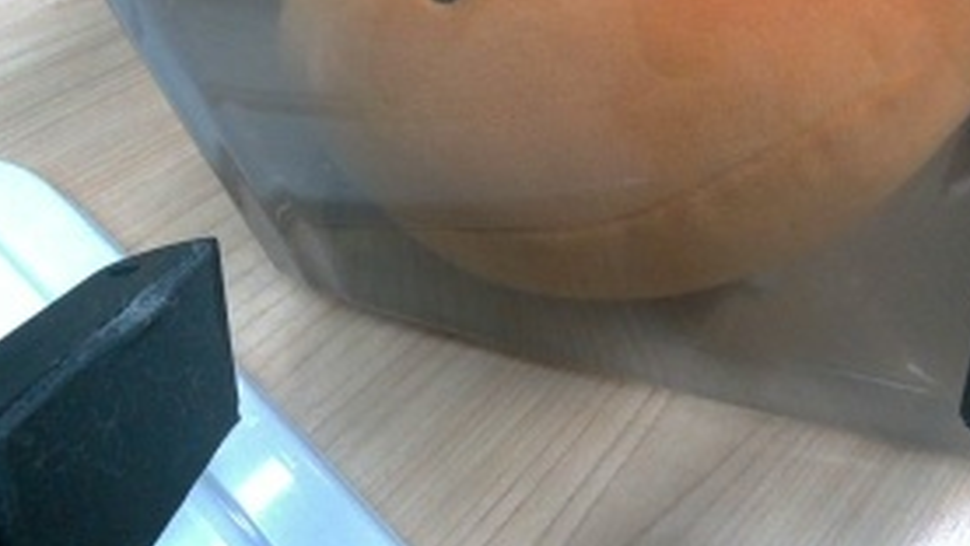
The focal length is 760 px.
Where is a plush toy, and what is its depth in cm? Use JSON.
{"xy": [628, 99], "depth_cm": 8.7}
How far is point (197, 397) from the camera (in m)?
0.079
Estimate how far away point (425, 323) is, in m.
0.171
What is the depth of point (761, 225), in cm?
9.8
